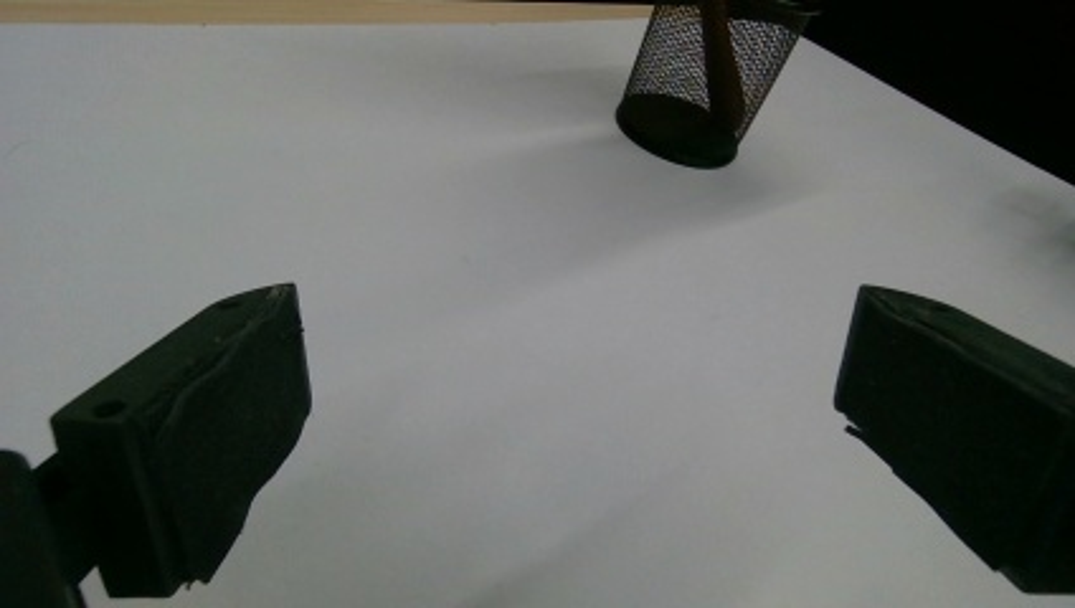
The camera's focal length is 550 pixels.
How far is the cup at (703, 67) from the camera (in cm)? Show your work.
Real span ≈ 7.7 cm
Edges: (644, 38), (765, 98)
Span in pixels = √((765 - 644)² + (98 - 38)²) = 135 px
Distance from the camera = focal length · real span / span in pixels = 550 · 7.7 / 135 = 31.4 cm
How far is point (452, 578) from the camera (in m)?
0.144
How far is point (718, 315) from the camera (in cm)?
24.7
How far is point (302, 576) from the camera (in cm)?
13.6
